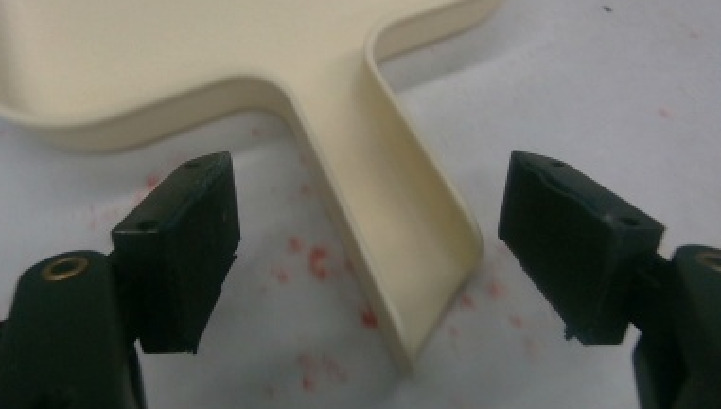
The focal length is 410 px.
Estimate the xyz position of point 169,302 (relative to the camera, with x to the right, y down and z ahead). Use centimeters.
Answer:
(-3.1, 1.6, 6.5)

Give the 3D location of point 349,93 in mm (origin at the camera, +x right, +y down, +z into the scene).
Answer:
(-4, -35, 130)

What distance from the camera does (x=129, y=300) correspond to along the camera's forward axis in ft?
0.213

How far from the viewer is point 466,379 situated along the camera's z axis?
3.98 inches

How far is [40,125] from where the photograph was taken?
10.9 cm

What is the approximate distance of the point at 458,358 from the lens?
0.337ft

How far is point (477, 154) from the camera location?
125 mm

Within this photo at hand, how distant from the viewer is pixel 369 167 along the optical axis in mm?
121

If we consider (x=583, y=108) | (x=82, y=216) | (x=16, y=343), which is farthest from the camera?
(x=583, y=108)

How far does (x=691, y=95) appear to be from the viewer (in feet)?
0.450

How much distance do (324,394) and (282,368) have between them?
0.012 meters

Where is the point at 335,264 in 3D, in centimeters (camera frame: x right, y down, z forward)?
(-0.7, 1.6, 11.0)

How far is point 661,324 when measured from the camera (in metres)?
0.062

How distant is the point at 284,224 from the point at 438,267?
0.142 feet

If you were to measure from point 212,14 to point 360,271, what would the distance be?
4.03 inches

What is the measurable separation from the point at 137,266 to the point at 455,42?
12.1cm

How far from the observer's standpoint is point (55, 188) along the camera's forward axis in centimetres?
11.4

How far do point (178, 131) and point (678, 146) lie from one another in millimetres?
154

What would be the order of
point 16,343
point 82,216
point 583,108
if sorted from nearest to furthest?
point 16,343 → point 82,216 → point 583,108

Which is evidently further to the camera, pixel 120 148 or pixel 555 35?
pixel 555 35

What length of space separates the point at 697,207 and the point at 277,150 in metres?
0.124

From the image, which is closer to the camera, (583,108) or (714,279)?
(714,279)

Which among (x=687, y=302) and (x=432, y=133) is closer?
(x=687, y=302)
